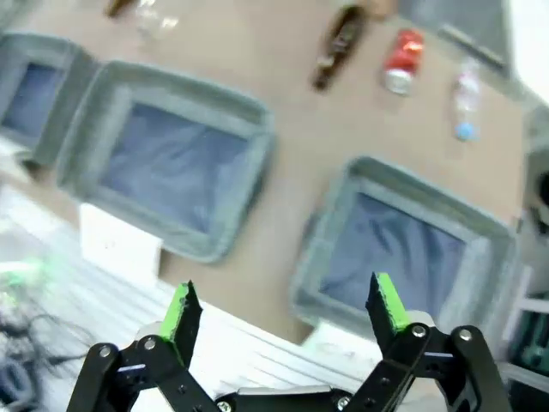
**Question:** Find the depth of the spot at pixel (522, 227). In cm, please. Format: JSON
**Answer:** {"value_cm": 116.8}

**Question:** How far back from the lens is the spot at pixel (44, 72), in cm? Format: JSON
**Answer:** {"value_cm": 49.5}

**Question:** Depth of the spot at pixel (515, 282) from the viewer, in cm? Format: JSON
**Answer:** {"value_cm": 113.0}

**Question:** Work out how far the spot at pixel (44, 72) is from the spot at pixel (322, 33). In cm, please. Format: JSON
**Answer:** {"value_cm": 58.8}

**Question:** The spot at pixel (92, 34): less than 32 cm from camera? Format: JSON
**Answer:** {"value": false}

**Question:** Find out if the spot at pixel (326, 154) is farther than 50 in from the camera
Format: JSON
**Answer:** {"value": false}

